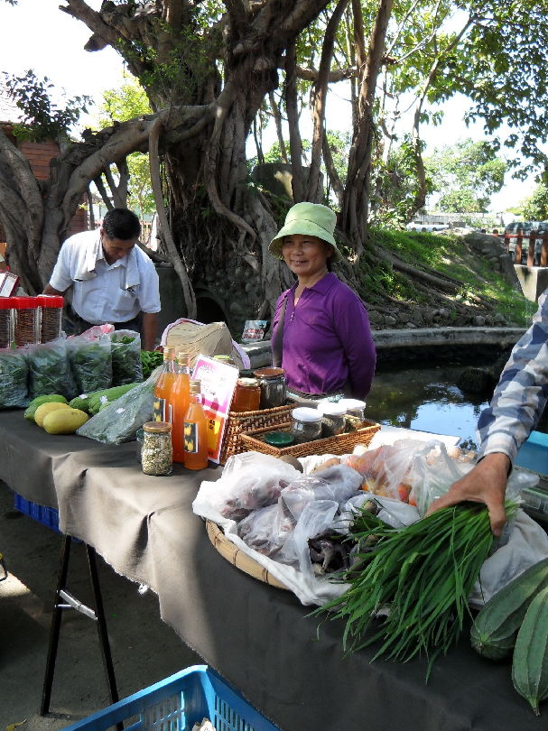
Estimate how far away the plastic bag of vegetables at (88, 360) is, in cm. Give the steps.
Edges: (84, 334), (84, 393)
Physical size ≈ 25.6 cm
Size in pixels = 393 - 334 = 59 px
Focal length ≈ 630 px
Depth = focal length · physical size / size in pixels = 630 · 25.6 / 59 = 273.4 cm
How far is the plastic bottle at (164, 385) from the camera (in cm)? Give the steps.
Edges: (168, 347), (161, 422)
Physical size ≈ 23.4 cm
Size in pixels = √((168 - 161)² + (422 - 347)²) = 75 px
Depth = focal length · physical size / size in pixels = 630 · 23.4 / 75 = 196.6 cm
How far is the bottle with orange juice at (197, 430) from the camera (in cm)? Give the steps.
Edges: (195, 380), (195, 470)
Physical size ≈ 27.7 cm
Size in pixels = 470 - 380 = 90 px
Depth = focal length · physical size / size in pixels = 630 · 27.7 / 90 = 193.9 cm
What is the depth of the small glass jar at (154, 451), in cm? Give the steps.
Edges: (156, 421), (156, 476)
Physical size ≈ 16.3 cm
Size in pixels = 476 - 421 = 55 px
Depth = focal length · physical size / size in pixels = 630 · 16.3 / 55 = 186.7 cm
